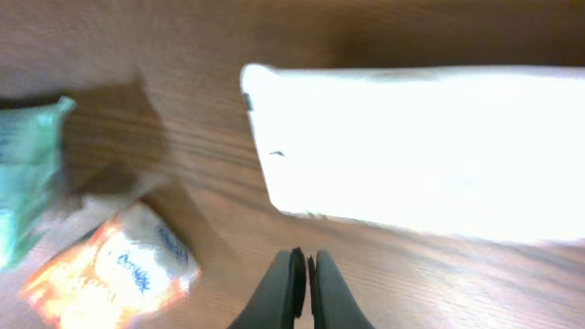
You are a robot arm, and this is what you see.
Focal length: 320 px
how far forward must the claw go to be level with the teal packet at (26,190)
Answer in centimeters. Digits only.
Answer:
3.7
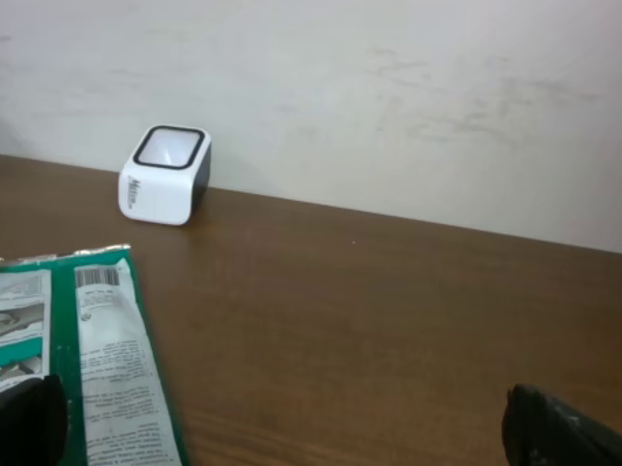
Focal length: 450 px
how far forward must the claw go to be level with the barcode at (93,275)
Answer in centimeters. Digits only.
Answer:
28.8
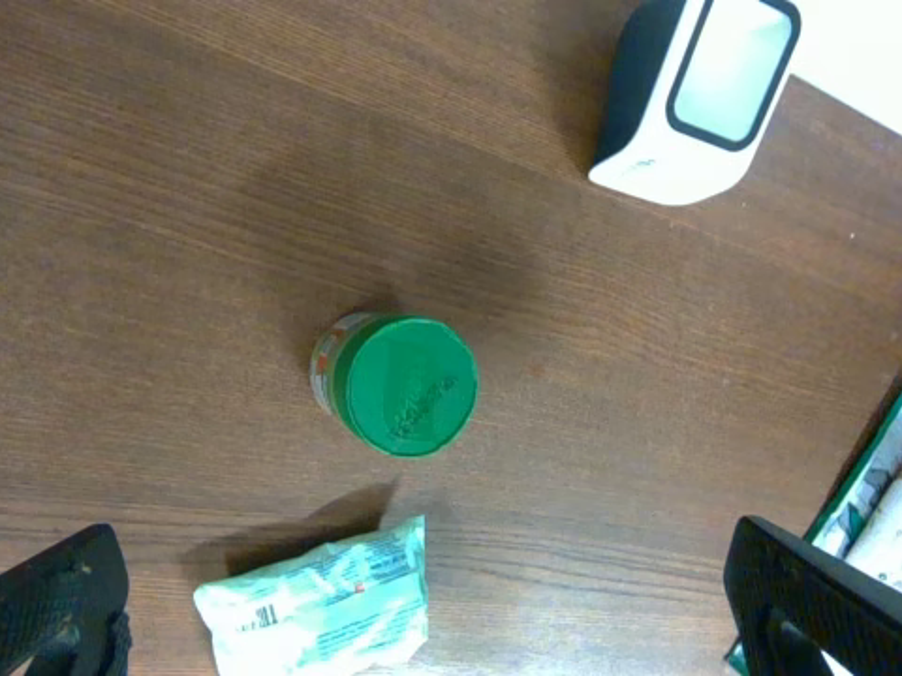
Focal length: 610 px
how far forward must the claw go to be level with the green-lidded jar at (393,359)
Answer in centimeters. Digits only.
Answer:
17.4
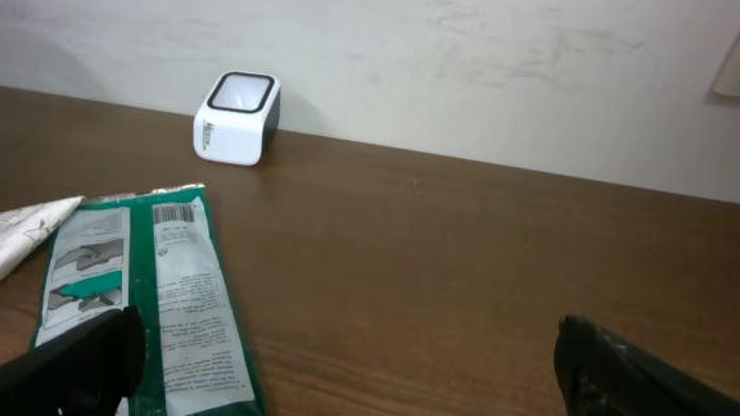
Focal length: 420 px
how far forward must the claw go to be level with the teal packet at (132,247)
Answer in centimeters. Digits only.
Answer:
23.5
